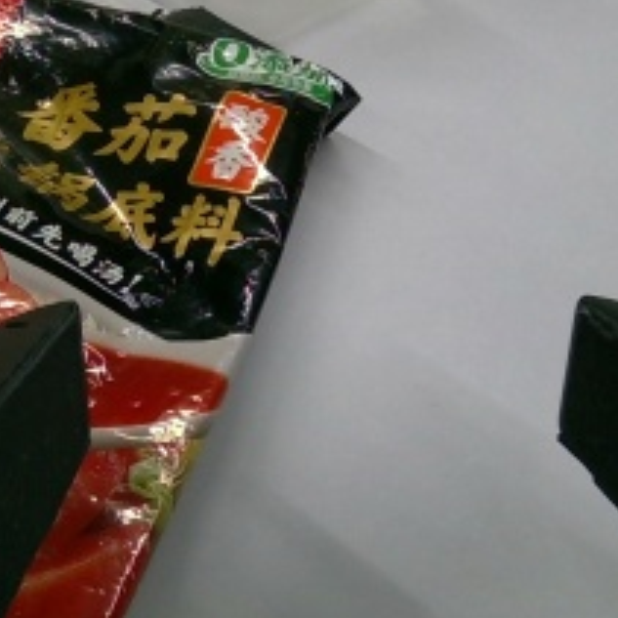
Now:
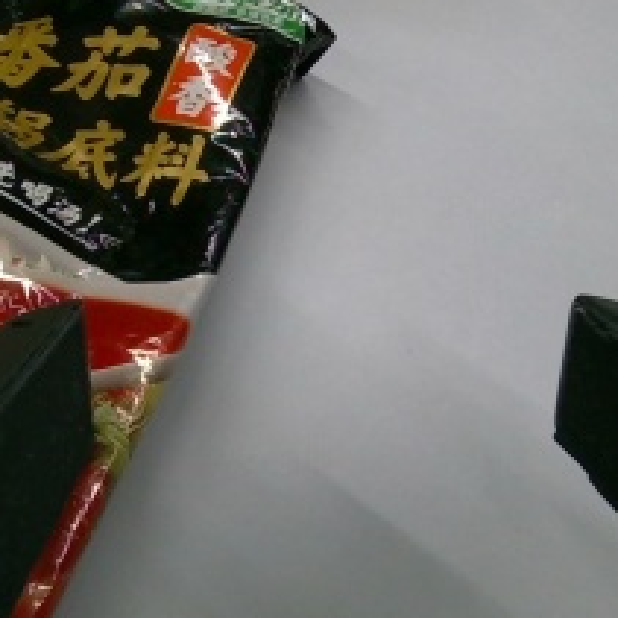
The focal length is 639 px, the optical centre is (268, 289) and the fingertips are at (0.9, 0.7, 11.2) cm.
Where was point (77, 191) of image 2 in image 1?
[120, 252]
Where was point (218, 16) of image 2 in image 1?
[251, 83]
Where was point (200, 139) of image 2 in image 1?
[235, 201]
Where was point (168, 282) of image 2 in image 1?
[207, 341]
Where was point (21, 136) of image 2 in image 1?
[67, 198]
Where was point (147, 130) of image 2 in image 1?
[186, 192]
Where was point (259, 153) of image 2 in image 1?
[290, 215]
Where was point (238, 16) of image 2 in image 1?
[271, 83]
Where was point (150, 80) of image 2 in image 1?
[188, 145]
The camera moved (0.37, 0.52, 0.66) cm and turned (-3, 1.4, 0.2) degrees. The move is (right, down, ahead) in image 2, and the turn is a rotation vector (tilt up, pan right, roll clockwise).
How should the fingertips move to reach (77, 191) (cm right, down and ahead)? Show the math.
In image 1: (120, 252)
Lens distortion: small
Corrected for the turn = (120, 252) rotated by (3, -1.4, -0.2) degrees = (103, 219)
Disparity in y = 219 - 191 = 28 px
Pixels from centre = 219 - 289 = -70 px
Depth = (focal length * move down - pixels from centre * move ahead) / disparity = (639 * 0.52 - (-70) * 0.66) / 28 = (332.28 - (-46.2)) / 28 = 378.48 / 28 = 13.5 cm
Right of the camera = (x - centre x) * depth / focal length = (77 - 268) * 13.5 / 639 = -4.0 cm
Down from the camera = (y - centre y) * depth / focal length = (191 - 289) * 13.5 / 639 = -2.1 cm
From the fingertips = (right, down, depth) - fingertips = (-4.0, -2.1, 13.5) - (0.9, 0.7, 11.2) = (-4.9, -2.8, 2.3) cm
Between the fingers? no
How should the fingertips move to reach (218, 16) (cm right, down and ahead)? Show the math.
In image 1: (251, 83)
Lens distortion: small
Corrected for the turn = (251, 83) rotated by (3, -1.4, -0.2) degrees = (234, 45)
Disparity in y = 45 - 16 = 29 px
Pixels from centre = 45 - 289 = -244 px
Depth = (focal length * move down - pixels from centre * move ahead) / disparity = (639 * 0.52 - (-244) * 0.66) / 29 = (332.28 - (-161.04)) / 29 = 493.32 / 29 = 17.0 cm
Right of the camera = (x - centre x) * depth / focal length = (218 - 268) * 17.0 / 639 = -1.3 cm
Down from the camera = (y - centre y) * depth / focal length = (16 - 289) * 17.0 / 639 = -7.3 cm
From the fingertips = (right, down, depth) - fingertips = (-1.3, -7.3, 17.0) - (0.9, 0.7, 11.2) = (-2.2, -8.0, 5.8) cm
Between the fingers? no
